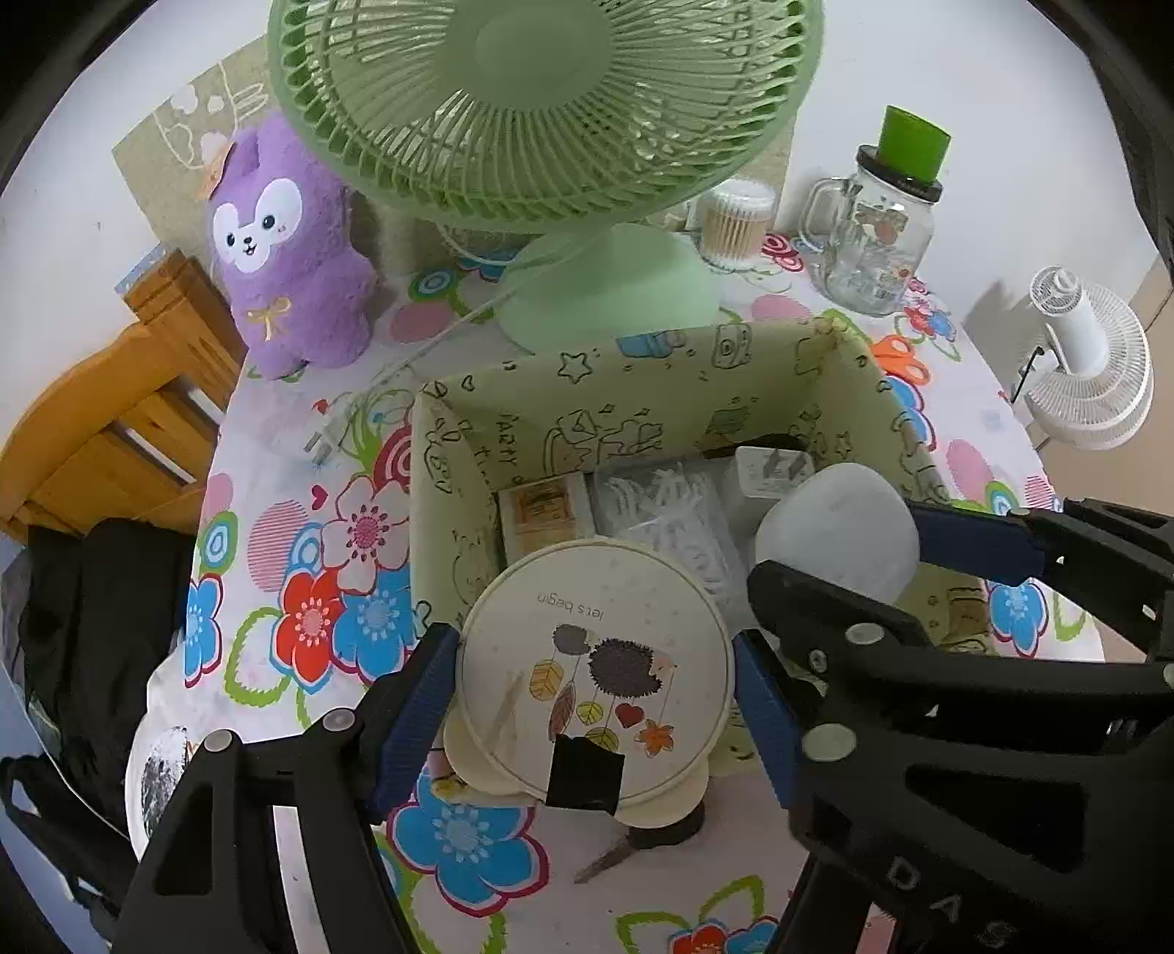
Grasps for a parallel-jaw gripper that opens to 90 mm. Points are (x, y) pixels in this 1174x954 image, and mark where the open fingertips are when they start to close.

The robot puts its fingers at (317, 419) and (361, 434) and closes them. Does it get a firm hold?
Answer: Yes

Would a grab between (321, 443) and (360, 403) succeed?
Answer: No

